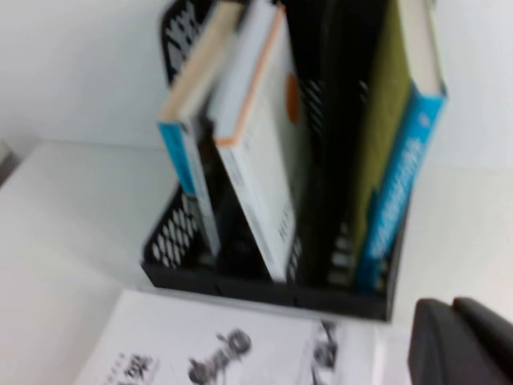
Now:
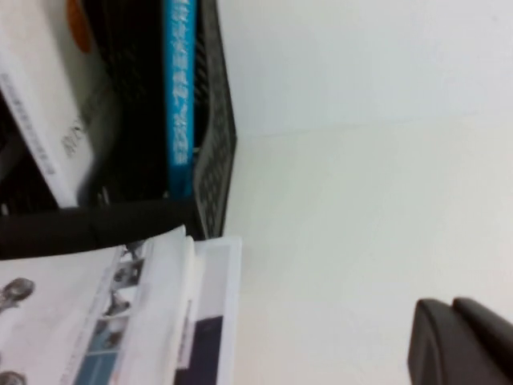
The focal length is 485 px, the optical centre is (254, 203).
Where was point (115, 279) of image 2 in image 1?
[315, 357]
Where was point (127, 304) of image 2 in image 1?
out of view
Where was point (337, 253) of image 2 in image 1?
hidden
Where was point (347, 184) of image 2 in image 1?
out of view
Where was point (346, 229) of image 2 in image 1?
out of view
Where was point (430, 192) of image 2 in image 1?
out of view
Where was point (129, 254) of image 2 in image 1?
[325, 334]
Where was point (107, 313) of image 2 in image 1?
out of view
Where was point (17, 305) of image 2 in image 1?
[240, 359]
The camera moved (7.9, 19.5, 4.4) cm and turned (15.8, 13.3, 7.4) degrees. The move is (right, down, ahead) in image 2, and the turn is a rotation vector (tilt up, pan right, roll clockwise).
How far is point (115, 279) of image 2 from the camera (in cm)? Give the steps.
Same point in image 1: (315, 357)
Lens distortion: small
Without the rotation = (315, 357) rotated by (-15.8, -13.3, -7.4) degrees = (233, 518)
Parallax in y = 518 − 279 = 239 px
Pixels from centre = 518 − 203 = 315 px
Depth = (focal length × move down − pixels from centre × move ahead) ÷ parallax = (485 × 19.5 − 315 × 4.4) ÷ 239 = (9457.5 − 1386) ÷ 239 = 8071.5 ÷ 239 = 33.8 cm
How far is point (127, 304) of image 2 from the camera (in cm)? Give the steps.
Same point in image 1: out of view, so can't triangulate
Depth by eye ≈ 31.7 cm
